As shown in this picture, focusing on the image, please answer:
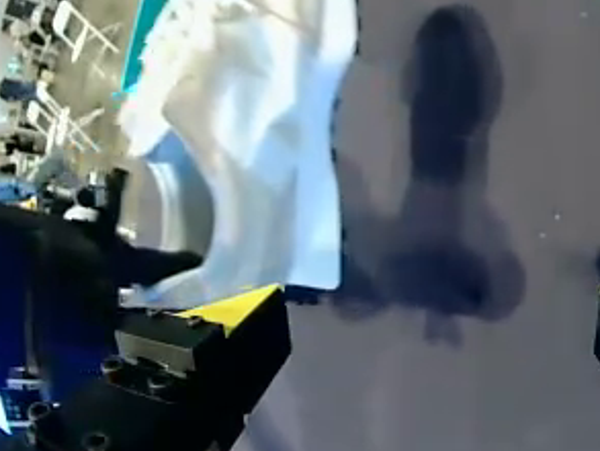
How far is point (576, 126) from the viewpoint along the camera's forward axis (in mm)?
302

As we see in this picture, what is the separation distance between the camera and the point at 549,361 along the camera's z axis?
0.324 meters

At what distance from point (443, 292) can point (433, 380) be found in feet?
0.320

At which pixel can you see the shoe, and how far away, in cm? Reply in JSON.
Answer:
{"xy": [252, 85], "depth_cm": 22.6}

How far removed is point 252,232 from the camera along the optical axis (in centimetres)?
24.3

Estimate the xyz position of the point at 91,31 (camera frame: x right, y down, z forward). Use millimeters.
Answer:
(-2405, -1823, 3943)

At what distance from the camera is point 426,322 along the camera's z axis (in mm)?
419

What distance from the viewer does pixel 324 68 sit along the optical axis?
24.2 cm

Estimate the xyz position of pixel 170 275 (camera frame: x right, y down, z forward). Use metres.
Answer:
(-0.077, 0.031, 0.247)

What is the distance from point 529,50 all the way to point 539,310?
0.798ft

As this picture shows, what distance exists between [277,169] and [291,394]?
432mm

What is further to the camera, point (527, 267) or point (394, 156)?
point (394, 156)

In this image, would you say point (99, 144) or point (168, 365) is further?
point (99, 144)

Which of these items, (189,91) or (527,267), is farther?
(527,267)

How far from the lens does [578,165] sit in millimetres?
302

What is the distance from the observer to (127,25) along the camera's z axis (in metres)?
3.808

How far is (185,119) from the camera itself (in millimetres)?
211

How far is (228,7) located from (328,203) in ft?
0.428
